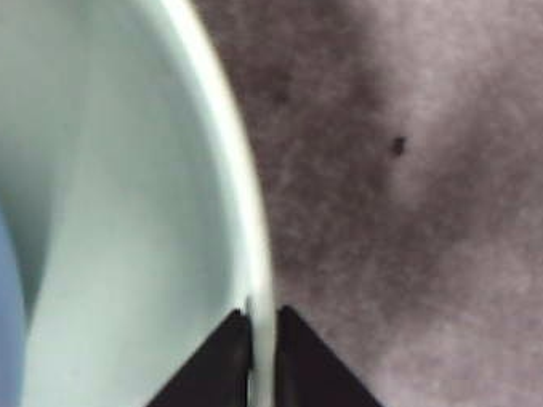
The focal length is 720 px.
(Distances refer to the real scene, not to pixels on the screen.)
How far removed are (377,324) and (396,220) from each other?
0.064 feet

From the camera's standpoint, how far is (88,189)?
0.14 metres

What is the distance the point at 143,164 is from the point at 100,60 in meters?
0.02

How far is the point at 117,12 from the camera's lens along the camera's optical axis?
0.14m

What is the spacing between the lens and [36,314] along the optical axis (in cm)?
15.2

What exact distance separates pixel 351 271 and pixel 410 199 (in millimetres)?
17

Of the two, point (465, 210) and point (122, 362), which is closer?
point (465, 210)

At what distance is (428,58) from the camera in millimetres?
125

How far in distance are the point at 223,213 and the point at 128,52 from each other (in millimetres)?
36

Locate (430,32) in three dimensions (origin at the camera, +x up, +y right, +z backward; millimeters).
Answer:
(30, 28, -124)

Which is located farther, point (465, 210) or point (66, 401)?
point (66, 401)

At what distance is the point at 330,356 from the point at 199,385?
0.02 m

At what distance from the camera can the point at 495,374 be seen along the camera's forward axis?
0.422 feet

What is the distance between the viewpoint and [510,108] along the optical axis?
0.401ft

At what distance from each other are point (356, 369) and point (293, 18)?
0.07 meters

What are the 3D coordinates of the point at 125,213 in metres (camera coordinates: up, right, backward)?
(-0.002, -0.029, -0.143)

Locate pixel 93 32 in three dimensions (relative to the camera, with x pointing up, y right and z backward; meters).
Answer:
(0.033, -0.035, -0.139)

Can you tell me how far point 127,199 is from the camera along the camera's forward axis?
0.14 meters

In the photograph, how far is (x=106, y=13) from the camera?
13.8 centimetres

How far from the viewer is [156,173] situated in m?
0.14
